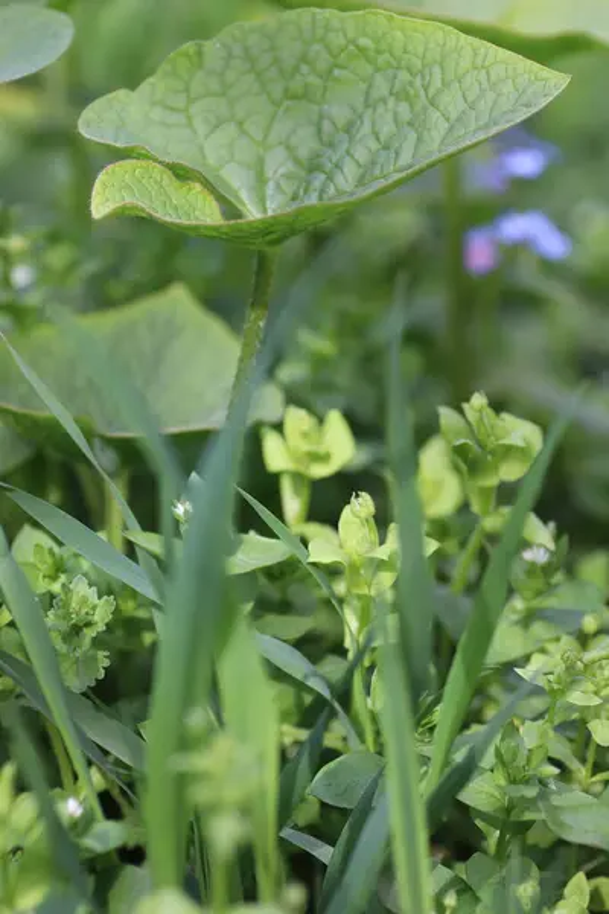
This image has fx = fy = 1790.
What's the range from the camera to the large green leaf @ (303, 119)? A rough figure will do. About 13 in from the camera.
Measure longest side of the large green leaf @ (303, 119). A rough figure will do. My estimate is 3 in.
